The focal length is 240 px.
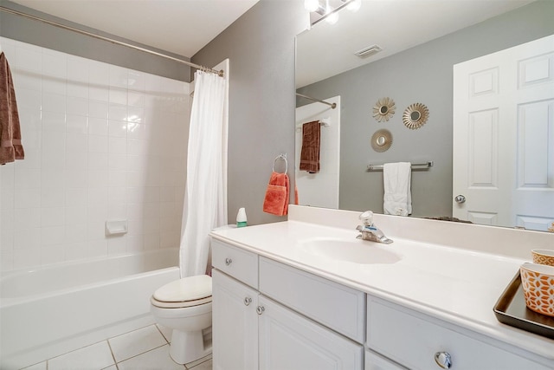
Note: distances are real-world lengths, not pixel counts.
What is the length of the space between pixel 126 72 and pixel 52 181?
1163mm

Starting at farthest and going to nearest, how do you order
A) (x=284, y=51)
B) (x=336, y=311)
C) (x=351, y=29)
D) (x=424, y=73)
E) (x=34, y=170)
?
(x=34, y=170) → (x=284, y=51) → (x=351, y=29) → (x=424, y=73) → (x=336, y=311)

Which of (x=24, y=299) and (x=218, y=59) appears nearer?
(x=24, y=299)

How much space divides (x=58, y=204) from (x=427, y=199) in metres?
2.63

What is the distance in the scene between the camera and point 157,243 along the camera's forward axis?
8.25ft

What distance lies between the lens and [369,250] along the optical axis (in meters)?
0.99

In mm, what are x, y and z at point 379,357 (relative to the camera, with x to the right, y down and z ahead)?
(250, 419, 590)

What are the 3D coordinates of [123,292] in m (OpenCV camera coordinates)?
(-1.08, 0.75, 1.70)

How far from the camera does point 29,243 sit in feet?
6.21

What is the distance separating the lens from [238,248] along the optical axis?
1028 mm

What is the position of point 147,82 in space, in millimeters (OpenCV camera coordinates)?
(-1291, -1019, 2420)

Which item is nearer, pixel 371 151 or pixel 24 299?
pixel 371 151

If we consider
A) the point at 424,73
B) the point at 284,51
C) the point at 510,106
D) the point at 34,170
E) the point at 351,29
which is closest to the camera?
the point at 510,106

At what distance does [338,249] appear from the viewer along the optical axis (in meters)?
1.08

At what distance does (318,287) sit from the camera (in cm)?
72

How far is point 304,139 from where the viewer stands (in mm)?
1473

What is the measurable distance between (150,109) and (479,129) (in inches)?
103

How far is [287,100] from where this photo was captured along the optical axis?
1558mm

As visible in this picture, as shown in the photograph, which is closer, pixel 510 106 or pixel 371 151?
pixel 510 106

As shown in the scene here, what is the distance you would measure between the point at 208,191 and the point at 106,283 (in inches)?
35.9

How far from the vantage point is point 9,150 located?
1448 millimetres

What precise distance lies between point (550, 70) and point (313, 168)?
0.96 metres

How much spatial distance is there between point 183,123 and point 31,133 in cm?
122
